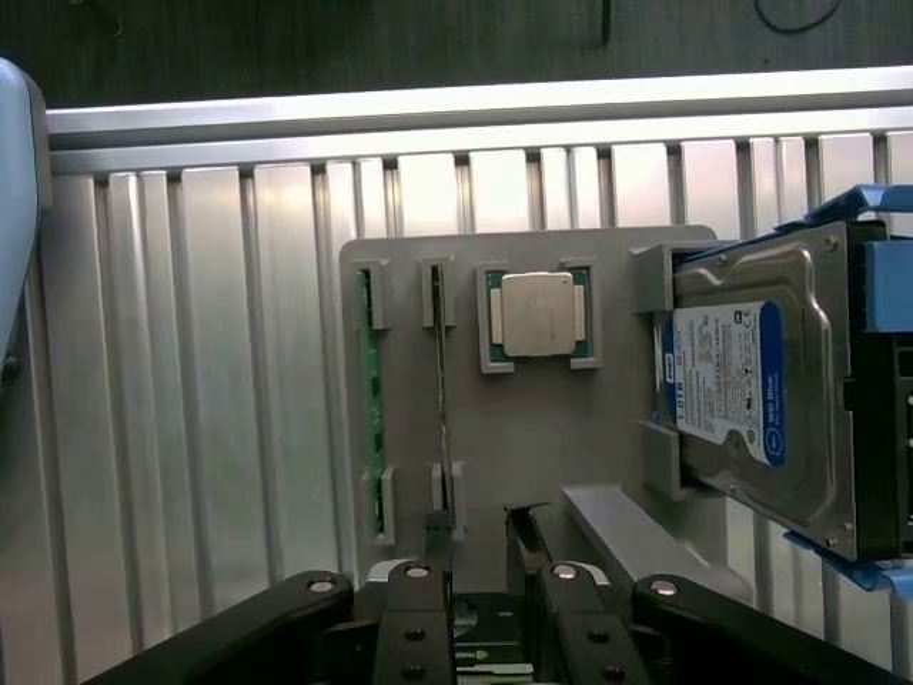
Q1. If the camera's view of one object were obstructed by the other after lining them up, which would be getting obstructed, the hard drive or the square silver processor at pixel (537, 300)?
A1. the square silver processor

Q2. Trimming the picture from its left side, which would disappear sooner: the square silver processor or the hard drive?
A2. the square silver processor

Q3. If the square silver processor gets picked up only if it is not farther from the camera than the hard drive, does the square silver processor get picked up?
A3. no

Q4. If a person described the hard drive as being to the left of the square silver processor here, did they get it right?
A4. no

